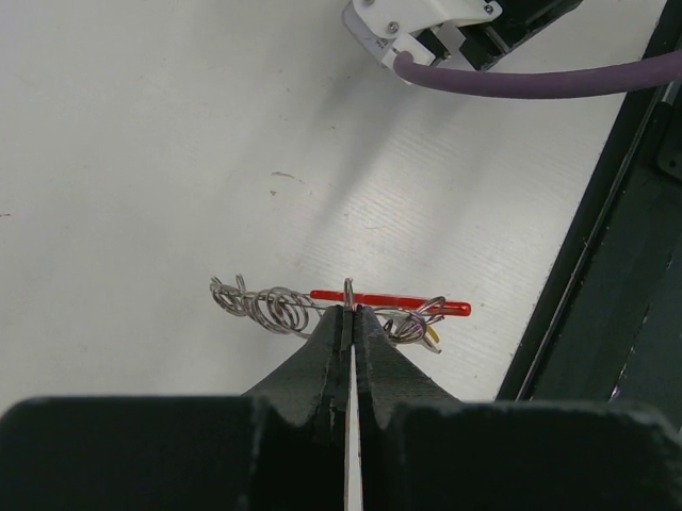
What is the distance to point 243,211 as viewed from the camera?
1.211 feet

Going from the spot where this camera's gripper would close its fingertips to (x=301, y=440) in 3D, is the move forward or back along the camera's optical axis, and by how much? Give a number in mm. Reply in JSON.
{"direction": "back", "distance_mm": 105}

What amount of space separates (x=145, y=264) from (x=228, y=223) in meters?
0.071

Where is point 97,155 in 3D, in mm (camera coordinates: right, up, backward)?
(-190, 78, -368)

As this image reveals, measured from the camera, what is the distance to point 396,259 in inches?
14.62

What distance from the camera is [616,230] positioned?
384mm

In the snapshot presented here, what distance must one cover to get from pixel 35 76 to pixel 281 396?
41.0 cm

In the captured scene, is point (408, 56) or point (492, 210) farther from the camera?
point (492, 210)

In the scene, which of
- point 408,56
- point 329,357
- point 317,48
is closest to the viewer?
point 329,357

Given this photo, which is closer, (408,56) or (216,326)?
(408,56)

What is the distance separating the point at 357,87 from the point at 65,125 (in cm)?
23.3

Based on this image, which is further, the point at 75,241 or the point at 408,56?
the point at 75,241

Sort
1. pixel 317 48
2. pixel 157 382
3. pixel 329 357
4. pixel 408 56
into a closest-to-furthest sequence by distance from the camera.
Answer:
pixel 329 357
pixel 408 56
pixel 157 382
pixel 317 48

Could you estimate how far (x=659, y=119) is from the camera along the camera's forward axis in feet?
1.289

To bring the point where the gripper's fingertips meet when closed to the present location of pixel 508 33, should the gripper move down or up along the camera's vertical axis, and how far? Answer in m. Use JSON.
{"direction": "up", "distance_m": 0.144}

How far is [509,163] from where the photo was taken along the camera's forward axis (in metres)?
0.381

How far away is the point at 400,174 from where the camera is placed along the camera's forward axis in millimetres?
377

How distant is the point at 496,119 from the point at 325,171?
0.150 meters

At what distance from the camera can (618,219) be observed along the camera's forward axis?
38.5cm

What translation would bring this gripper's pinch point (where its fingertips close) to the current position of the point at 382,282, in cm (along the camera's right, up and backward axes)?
(2.9, -0.2, -22.0)

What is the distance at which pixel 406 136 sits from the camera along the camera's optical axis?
0.379 m

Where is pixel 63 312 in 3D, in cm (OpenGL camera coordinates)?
(-21.1, -4.3, -35.8)

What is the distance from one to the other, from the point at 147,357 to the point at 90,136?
0.178m

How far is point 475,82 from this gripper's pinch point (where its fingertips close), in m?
0.123

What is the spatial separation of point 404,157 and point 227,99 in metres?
0.150

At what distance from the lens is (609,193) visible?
1.275 feet

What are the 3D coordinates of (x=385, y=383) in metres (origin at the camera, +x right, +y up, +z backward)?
(0.008, -0.023, -0.083)
